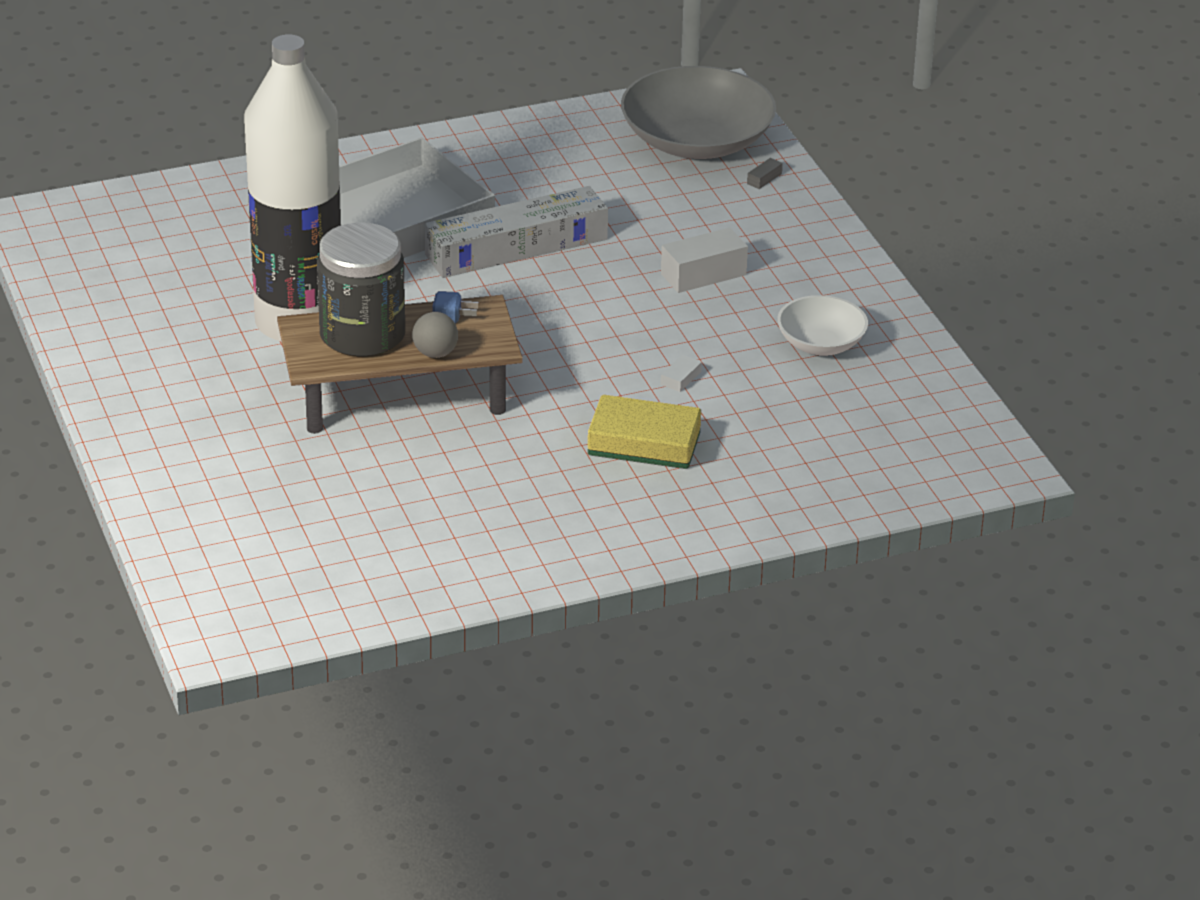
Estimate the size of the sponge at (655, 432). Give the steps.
Real size ≈ 10.0 cm
Opposite edges: (591, 423), (697, 439)
Size in the image = √((697 − 591)² + (439 − 423)²) = 107 px
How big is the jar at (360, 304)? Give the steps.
Real size ≈ 12.4 cm
Opposite edges: (359, 223), (362, 356)
Size in the image = √((362 − 359)² + (356 − 223)²) = 133 px
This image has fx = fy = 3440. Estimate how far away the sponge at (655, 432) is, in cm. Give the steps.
Distance from the camera = focal length × real size / size in the image = 3440 × 10.0 / 107 = 321.5 cm
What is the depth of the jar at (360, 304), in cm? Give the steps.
Distance from the camera = focal length × real size / size in the image = 3440 × 12.4 / 133 = 320.7 cm
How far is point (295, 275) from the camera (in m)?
3.31
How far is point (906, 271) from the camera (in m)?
5.15
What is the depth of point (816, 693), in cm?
437.6
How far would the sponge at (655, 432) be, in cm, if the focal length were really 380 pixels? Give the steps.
Distance from the camera = focal length × real size / size in the image = 380 × 10.0 / 107 = 35.5 cm
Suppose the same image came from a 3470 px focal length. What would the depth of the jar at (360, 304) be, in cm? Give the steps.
Distance from the camera = focal length × real size / size in the image = 3470 × 12.4 / 133 = 323.5 cm
